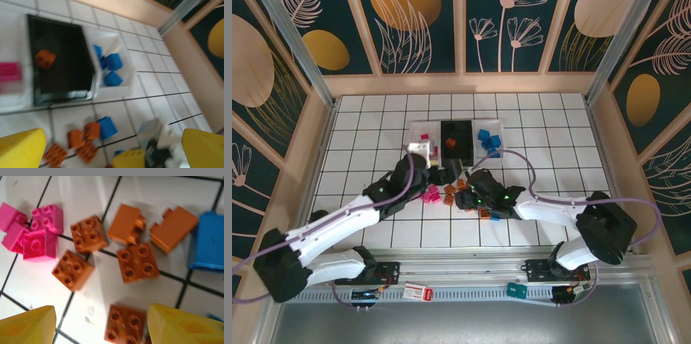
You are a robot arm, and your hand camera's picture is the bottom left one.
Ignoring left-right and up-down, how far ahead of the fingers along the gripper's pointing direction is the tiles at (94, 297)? 6.0 cm
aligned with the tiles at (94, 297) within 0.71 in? no
